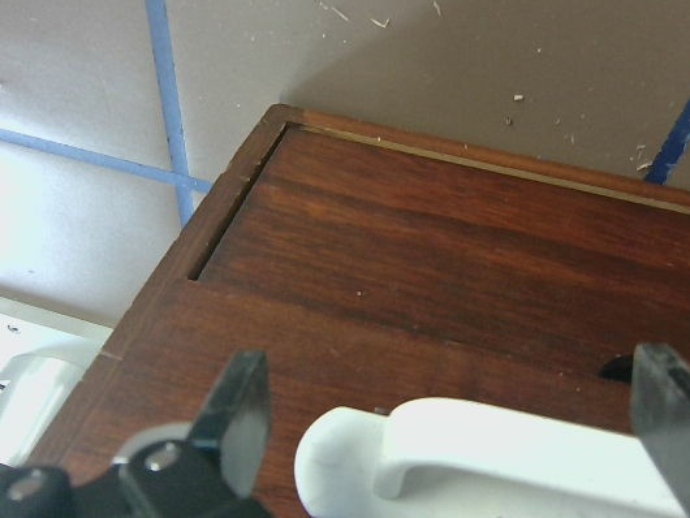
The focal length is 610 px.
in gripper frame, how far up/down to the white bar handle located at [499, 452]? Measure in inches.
Shift 1.7 inches down.
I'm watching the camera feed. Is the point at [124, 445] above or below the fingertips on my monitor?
The point at [124, 445] appears below the fingertips in the picture.
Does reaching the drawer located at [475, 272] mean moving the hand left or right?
It's right for the drawer located at [475, 272].
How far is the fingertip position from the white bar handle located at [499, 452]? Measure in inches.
Close to 2.0 inches.
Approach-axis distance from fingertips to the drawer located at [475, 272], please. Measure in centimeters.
About 7.4 centimeters, forward only.
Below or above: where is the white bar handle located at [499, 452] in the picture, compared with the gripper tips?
The white bar handle located at [499, 452] appears below the gripper tips in the picture.
